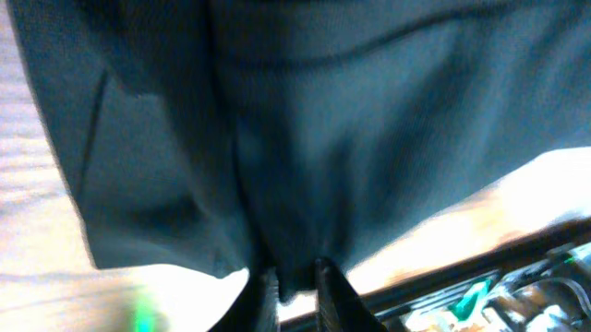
<question>Figure out the depth difference between the surface at (548, 64) and the closer surface at (191, 113)
[mm]</question>
<answer>72</answer>
<question>how far away is the surface at (98, 267) from the surface at (413, 161)
[mm]</question>
<answer>187</answer>
<question>Compare the depth of the surface at (413, 161) and the surface at (160, 87); which is closer to the camera?</question>
<answer>surface at (160, 87)</answer>
<question>how far the surface at (548, 64) from the surface at (551, 193)
[mm]</question>
<answer>203</answer>
<question>Need the farther of the surface at (419, 236) and the surface at (98, 267) from the camera.</question>
<answer>surface at (419, 236)</answer>
